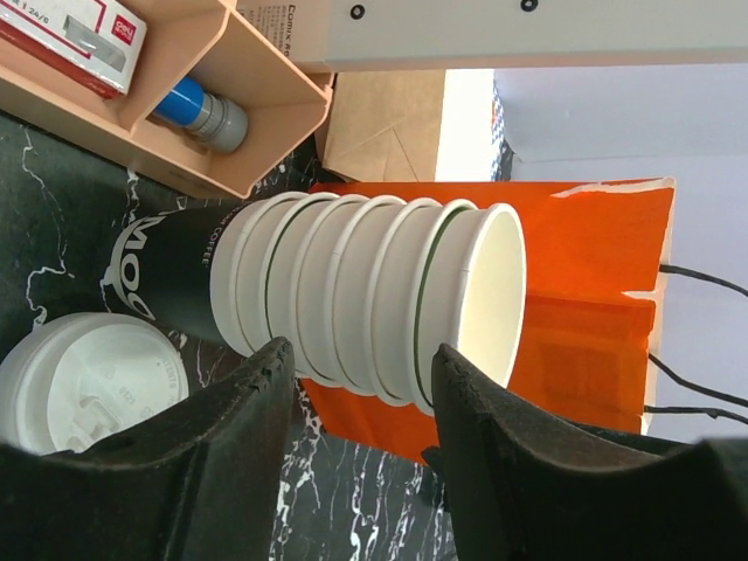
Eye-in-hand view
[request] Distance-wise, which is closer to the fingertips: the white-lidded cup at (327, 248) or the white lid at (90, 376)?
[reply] Pretty sure it's the white-lidded cup.
